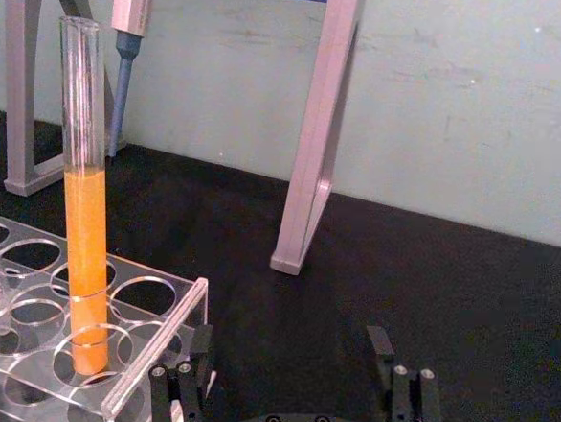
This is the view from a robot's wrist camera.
distance the surface at [321, 132] to the surface at [266, 314]	14.2 cm
the surface at [184, 219] depth (from camera)	37.3 cm
sensor-to-surface at [451, 10] distance	35.9 cm
